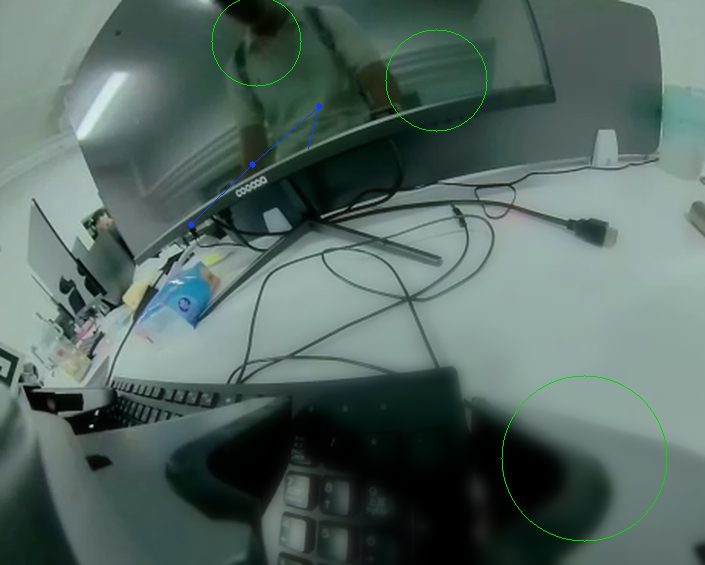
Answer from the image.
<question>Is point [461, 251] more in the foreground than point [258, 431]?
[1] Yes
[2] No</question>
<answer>[2] No</answer>
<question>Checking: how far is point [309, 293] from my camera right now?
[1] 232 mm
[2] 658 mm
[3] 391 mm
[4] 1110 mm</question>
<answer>[1] 232 mm</answer>
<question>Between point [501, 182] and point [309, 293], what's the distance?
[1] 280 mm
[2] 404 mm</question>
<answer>[1] 280 mm</answer>
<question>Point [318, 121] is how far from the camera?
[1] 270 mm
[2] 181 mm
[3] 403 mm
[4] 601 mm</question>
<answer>[2] 181 mm</answer>
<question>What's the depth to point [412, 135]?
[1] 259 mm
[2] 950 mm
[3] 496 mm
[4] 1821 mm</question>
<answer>[1] 259 mm</answer>
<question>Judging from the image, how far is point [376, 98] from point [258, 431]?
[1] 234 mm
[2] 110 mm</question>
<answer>[1] 234 mm</answer>
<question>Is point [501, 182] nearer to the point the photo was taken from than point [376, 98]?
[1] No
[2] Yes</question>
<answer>[1] No</answer>
